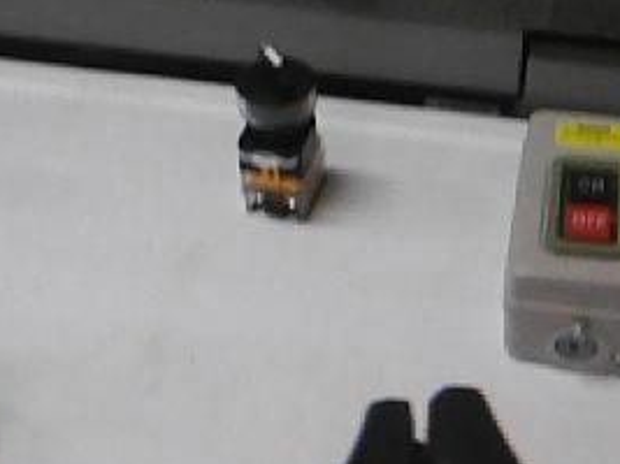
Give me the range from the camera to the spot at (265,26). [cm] The depth of the spot at (265,26) is 57.4 cm.
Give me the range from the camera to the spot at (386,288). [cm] The depth of the spot at (386,288) is 48.4 cm.
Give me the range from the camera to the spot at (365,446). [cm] The depth of the spot at (365,446) is 10.0 cm.
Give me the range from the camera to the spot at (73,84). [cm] The depth of the spot at (73,84) is 59.9 cm.
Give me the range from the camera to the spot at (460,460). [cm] The depth of the spot at (460,460) is 9.6 cm.
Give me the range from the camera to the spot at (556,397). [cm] The depth of the spot at (556,397) is 43.7 cm.
